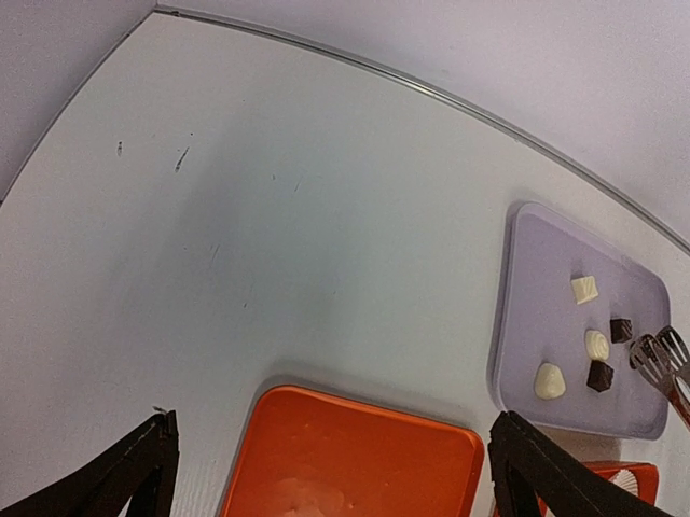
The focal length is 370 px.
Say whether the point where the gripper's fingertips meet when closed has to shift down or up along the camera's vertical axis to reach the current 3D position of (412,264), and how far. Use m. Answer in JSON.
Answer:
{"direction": "up", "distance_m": 0.043}

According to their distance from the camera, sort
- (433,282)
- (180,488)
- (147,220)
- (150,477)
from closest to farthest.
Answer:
(150,477) < (180,488) < (147,220) < (433,282)

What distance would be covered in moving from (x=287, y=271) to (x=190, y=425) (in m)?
0.136

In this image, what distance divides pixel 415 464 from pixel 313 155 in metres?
0.272

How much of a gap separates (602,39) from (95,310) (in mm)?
536

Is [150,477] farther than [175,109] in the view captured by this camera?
No

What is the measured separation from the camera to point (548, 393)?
27.6 cm

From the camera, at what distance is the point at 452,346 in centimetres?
28.5

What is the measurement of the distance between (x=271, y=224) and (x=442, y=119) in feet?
0.744

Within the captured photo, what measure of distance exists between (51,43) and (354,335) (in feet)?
1.322

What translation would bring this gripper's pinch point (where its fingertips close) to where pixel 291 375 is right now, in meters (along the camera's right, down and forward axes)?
(-0.031, 0.035, 0.159)

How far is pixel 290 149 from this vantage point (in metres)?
0.317

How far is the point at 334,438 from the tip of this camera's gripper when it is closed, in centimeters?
16.8

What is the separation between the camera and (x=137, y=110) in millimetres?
299

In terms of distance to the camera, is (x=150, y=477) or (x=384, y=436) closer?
(x=150, y=477)

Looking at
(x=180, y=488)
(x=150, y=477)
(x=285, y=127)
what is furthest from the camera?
(x=285, y=127)

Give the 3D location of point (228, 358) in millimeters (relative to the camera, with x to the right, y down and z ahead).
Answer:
(-76, 75, 246)

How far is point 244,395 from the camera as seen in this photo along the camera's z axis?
239mm

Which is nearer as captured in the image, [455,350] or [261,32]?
[455,350]

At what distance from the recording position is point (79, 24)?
0.272m

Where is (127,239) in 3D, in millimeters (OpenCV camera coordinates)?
(-163, -10, 258)

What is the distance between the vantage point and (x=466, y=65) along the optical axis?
0.370 metres

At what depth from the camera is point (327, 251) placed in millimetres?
290

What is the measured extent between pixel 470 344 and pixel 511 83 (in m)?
0.306

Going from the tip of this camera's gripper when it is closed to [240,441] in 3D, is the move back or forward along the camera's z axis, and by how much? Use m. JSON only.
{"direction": "forward", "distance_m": 0.134}

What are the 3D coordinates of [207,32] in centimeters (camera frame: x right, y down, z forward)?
(-14.6, -25.2, 35.2)

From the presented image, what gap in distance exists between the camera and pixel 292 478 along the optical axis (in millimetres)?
224
